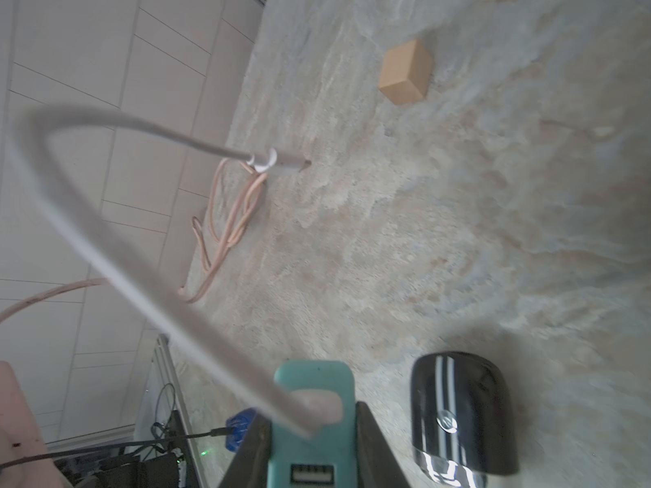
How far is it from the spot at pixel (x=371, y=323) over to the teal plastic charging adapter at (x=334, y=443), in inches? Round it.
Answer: 7
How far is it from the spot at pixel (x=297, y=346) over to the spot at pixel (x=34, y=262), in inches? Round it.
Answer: 21
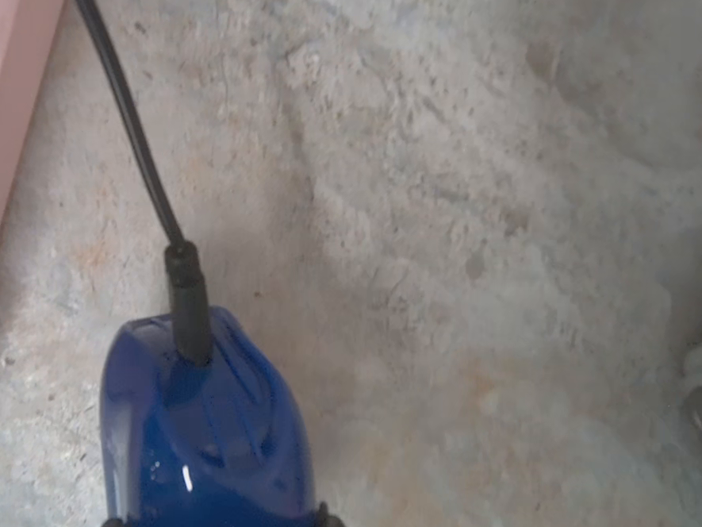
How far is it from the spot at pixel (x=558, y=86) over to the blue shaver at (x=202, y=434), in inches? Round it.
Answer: 4
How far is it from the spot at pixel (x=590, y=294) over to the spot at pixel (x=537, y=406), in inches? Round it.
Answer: 1
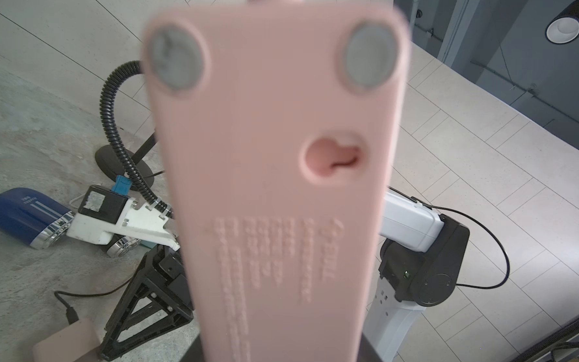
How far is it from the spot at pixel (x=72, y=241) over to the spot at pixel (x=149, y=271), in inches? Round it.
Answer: 6
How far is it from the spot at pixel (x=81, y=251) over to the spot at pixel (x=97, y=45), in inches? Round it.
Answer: 17
